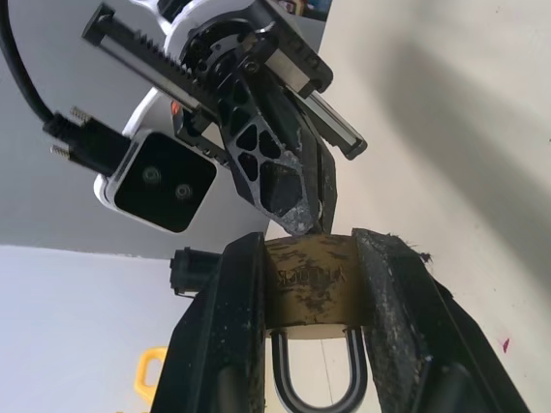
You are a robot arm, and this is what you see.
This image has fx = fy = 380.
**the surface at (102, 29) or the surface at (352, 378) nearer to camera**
surface at (352, 378)

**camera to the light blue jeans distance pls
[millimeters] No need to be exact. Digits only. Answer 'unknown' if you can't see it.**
unknown

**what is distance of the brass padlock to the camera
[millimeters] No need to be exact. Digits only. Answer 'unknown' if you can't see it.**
85

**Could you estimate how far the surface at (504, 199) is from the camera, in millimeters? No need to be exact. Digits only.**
192

